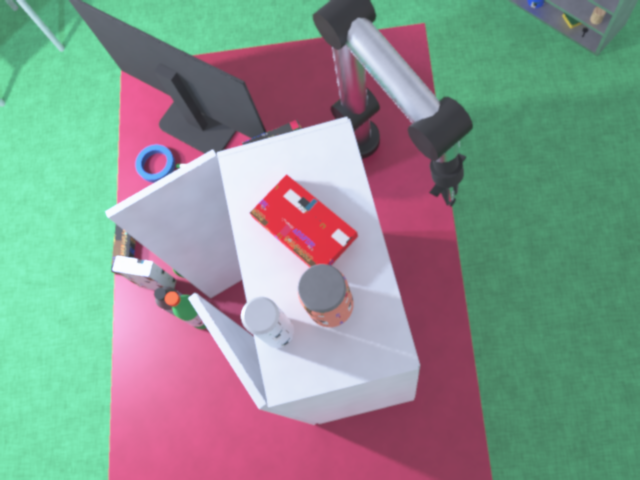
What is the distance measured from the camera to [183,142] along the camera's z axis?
1.85m

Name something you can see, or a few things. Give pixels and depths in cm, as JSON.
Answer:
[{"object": "box", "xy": [143, 273], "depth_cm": 155.9}]

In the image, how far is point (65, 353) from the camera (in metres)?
2.62

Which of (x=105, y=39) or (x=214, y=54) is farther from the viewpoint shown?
(x=214, y=54)

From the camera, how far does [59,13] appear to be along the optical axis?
3.16 m

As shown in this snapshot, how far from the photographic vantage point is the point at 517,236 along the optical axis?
2.53 m

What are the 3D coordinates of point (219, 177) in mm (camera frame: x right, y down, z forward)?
(-186, -115, 1194)

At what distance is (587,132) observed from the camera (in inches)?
103.43

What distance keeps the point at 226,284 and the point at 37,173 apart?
164.7 centimetres

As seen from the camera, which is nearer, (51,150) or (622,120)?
(622,120)

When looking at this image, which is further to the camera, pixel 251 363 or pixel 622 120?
pixel 622 120

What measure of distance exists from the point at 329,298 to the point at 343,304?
2.7 cm

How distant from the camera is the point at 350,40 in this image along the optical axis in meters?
1.24

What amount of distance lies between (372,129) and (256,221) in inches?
30.28

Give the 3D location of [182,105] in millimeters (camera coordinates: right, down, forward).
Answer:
(-368, -360, 1731)

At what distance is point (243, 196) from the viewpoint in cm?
109.4

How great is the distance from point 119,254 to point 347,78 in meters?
0.78

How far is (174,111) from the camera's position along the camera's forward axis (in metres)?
1.88
